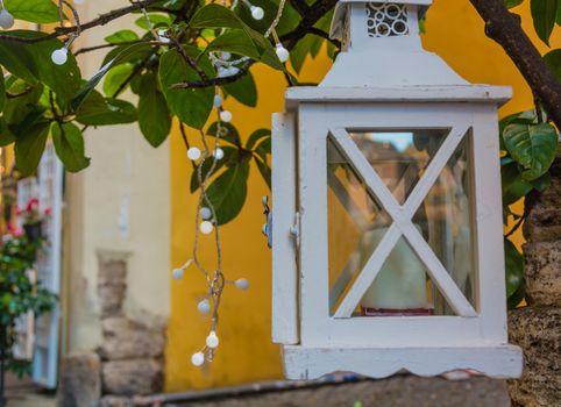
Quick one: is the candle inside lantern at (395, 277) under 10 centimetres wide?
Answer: yes
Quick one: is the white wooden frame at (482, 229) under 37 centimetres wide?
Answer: yes
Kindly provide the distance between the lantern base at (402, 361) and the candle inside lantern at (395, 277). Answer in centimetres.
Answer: Close to 7.1 centimetres.
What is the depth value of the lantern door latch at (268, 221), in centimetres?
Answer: 92.8 centimetres or so.
